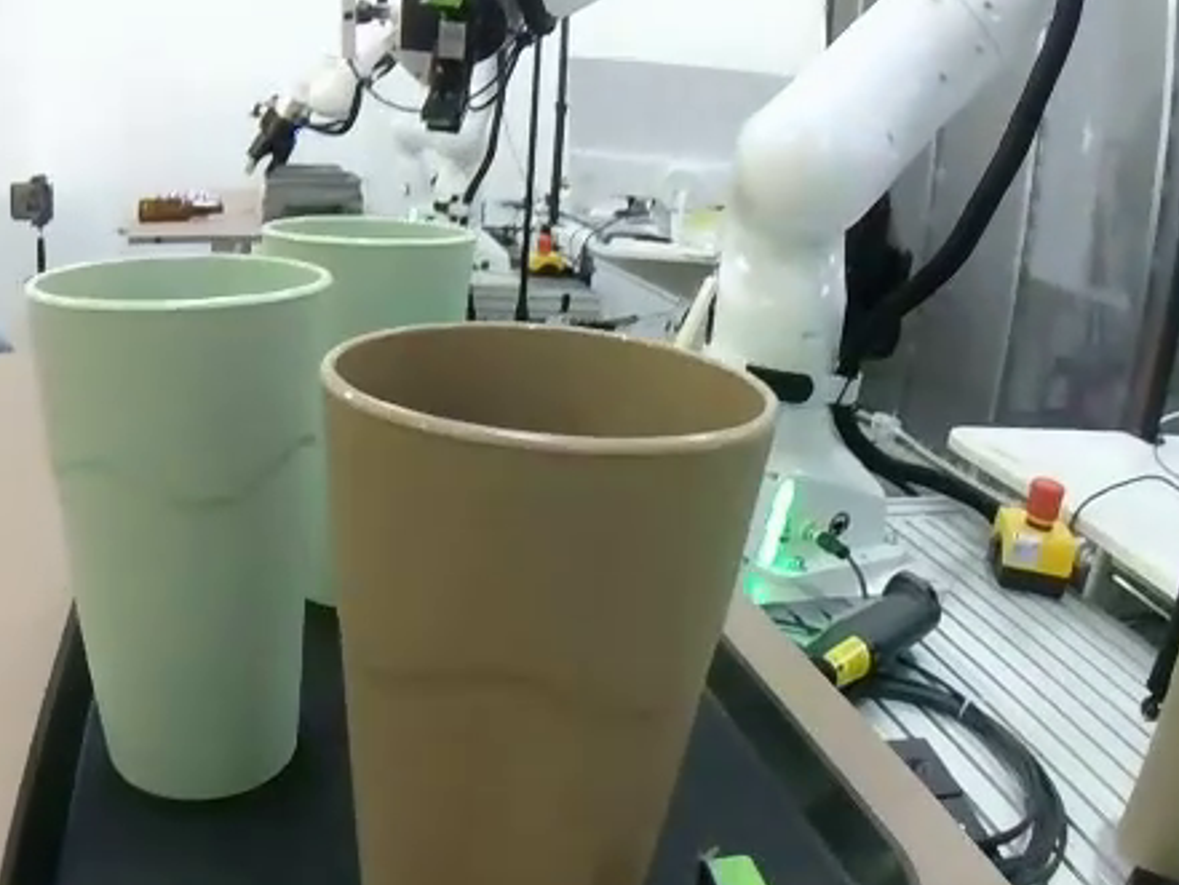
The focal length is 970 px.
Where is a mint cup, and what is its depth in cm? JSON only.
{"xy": [177, 362], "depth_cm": 21.0}
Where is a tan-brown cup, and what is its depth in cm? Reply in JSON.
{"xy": [546, 487], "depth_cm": 13.6}
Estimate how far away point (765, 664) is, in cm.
38.0
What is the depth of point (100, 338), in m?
0.209
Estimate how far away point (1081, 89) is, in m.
2.084
